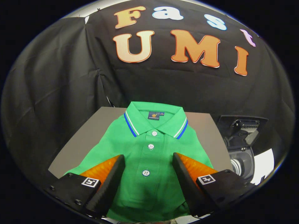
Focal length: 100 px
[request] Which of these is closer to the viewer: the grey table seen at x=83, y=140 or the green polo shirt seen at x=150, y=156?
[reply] the green polo shirt
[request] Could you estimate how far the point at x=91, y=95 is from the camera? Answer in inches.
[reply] 32.2 in
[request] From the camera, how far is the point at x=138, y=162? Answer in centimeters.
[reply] 13.9 cm
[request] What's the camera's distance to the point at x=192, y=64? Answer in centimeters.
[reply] 66.5 cm
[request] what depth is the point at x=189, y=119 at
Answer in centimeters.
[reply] 28.2 cm
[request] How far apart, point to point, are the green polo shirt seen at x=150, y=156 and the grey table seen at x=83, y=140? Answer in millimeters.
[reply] 182 mm
